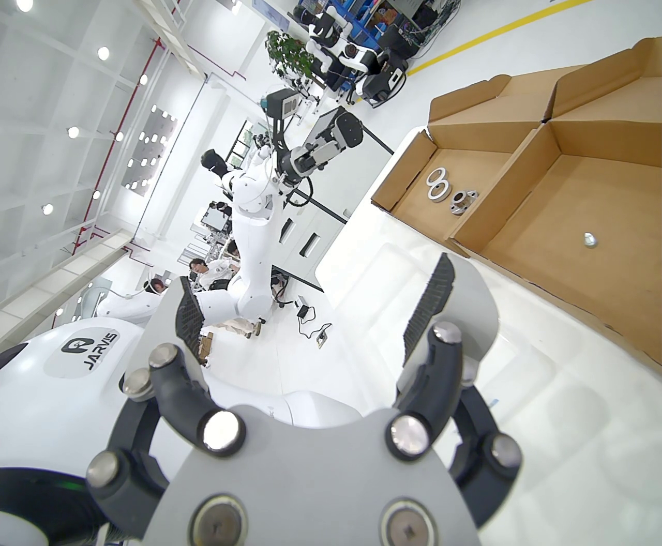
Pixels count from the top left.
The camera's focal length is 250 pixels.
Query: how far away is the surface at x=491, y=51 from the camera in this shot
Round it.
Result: 175 cm
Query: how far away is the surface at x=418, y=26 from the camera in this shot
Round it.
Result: 290 cm
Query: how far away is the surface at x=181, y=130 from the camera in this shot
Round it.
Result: 422 cm
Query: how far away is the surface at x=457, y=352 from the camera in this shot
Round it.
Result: 7 cm
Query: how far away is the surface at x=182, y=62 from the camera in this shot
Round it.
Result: 401 cm
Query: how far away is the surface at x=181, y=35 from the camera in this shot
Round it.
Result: 364 cm
